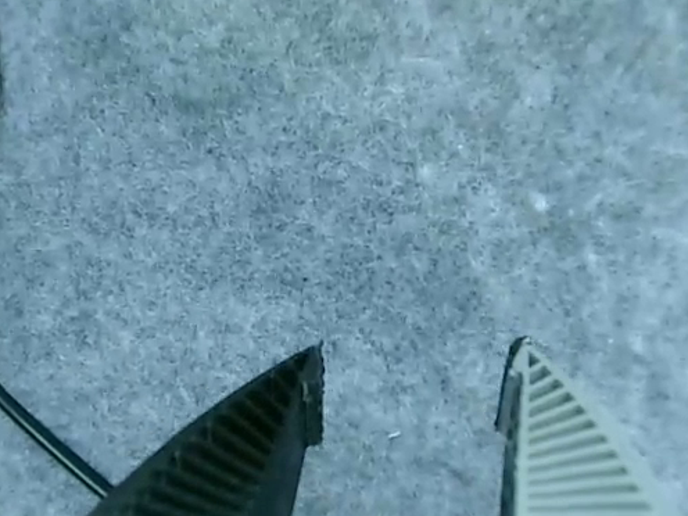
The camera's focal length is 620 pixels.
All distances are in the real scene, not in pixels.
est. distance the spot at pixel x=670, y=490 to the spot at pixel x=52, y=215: 160 mm
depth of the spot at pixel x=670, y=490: 131 mm
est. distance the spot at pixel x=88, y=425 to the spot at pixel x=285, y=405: 84 mm
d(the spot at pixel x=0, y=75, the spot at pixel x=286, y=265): 88 mm
